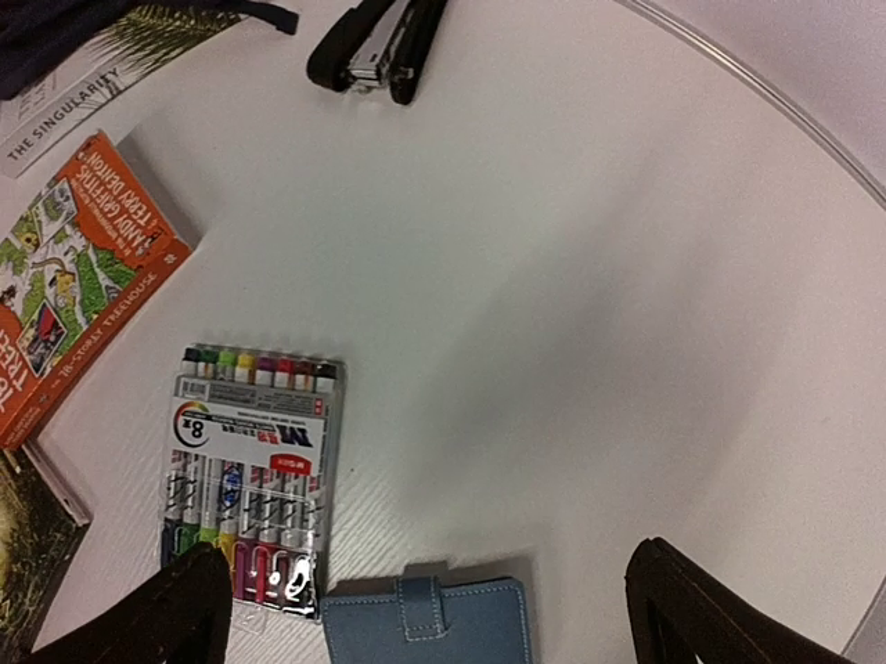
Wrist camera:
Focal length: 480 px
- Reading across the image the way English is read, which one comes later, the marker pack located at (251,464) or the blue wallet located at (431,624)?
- the blue wallet
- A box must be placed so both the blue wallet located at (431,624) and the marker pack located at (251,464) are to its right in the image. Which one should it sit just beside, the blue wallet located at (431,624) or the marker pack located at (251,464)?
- the marker pack
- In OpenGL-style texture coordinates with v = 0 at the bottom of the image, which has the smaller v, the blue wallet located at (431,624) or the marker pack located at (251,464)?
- the blue wallet
